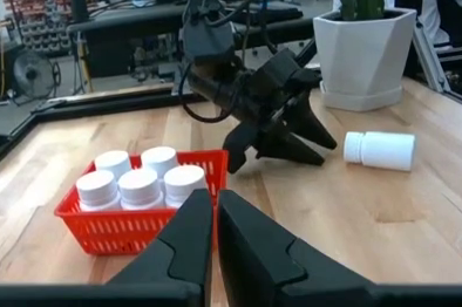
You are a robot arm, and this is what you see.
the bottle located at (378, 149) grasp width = 3.6 cm
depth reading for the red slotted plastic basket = 33.5 cm
